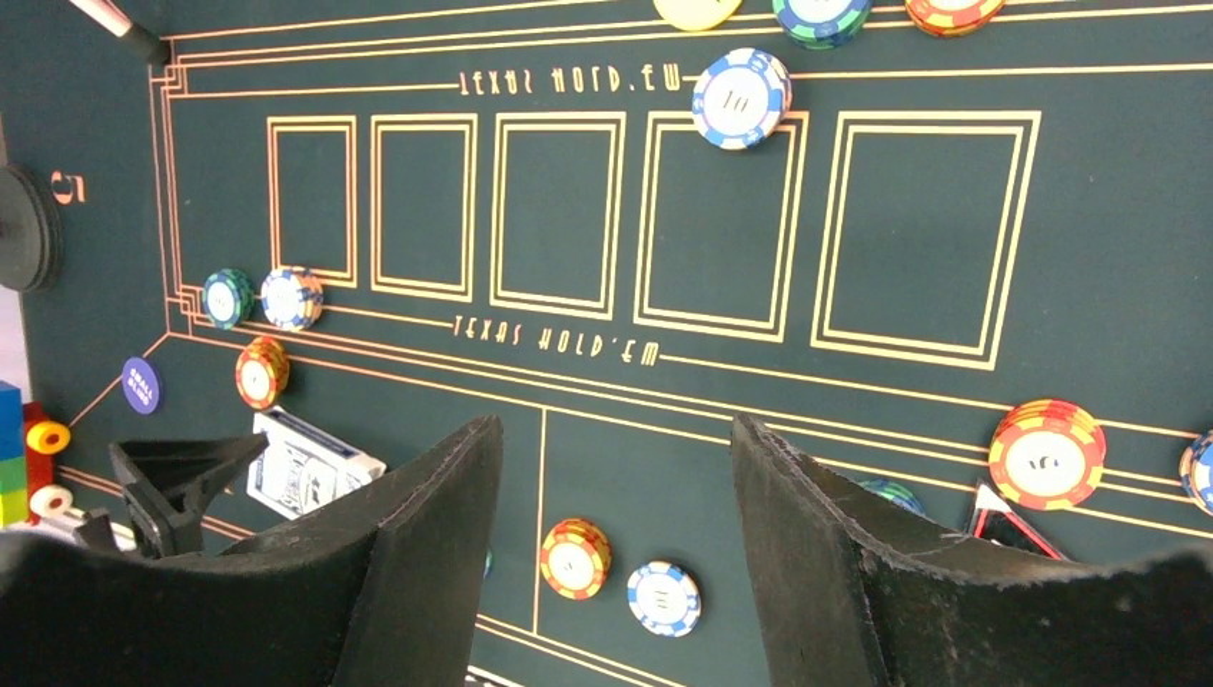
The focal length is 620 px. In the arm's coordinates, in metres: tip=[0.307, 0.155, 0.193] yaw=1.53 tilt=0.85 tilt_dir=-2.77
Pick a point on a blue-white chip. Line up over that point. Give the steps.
Blue-white chip: at (663, 590)
Going straight down, the gripper lands at: (760, 387)
Offset right in the picture ≈ -0.049 m
Offset up in the picture ≈ -0.112 m
Picture right, in the arm's axes = (cos(yaw), sin(yaw)) = (cos(1.53), sin(1.53)) = (0.041, 0.999)
Picture up, in the arm's axes = (-sin(yaw), cos(yaw)) = (-0.999, 0.041)
Move = offset right × picture right + offset up × picture up = -0.049 × (0.041, 0.999) + (-0.112) × (-0.999, 0.041) = (0.110, -0.054) m
Target = tip + move = (0.307, 0.155) + (0.110, -0.054) = (0.417, 0.101) m
Length of the move = √(0.110² + (-0.054)²) = 0.123 m
Lined up before the move (within 0.02 m)? 0.123 ≥ 0.02, so no
